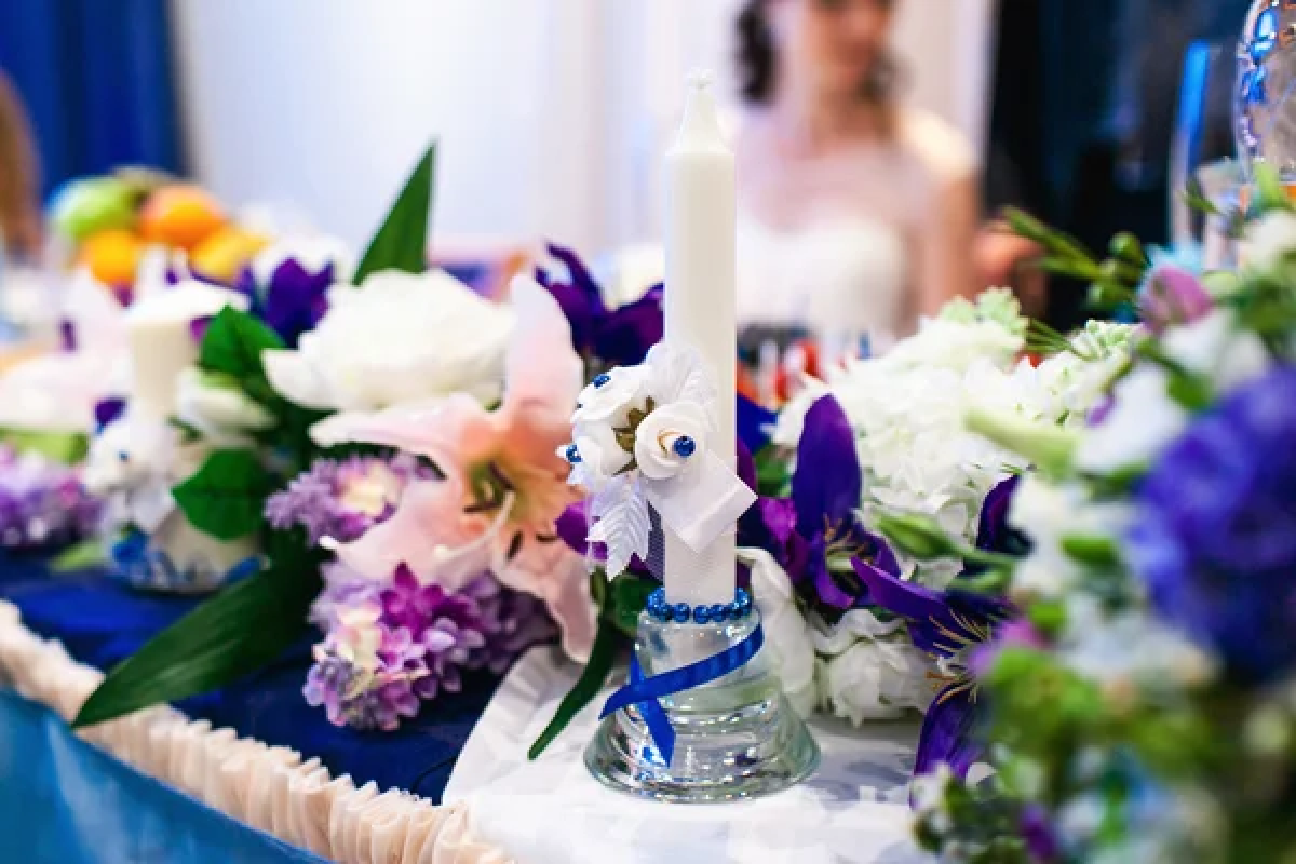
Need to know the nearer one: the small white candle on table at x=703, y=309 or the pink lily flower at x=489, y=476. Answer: The nearer one is the small white candle on table.
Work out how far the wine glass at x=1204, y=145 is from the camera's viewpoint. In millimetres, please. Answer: Around 803 mm.
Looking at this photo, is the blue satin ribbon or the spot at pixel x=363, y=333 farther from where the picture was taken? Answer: The spot at pixel x=363, y=333 is the more distant one.
